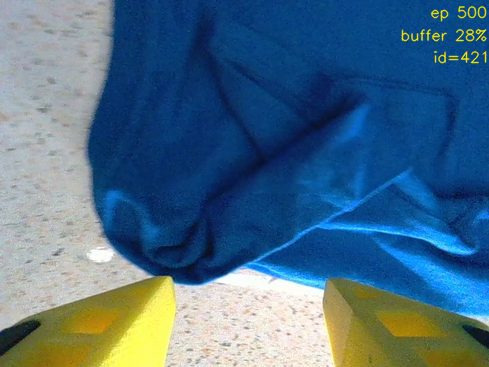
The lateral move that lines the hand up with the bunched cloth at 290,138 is 23 mm to the right.
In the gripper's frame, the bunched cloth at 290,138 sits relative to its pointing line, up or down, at 20 mm up.
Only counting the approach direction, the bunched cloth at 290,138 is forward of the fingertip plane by 93 mm.
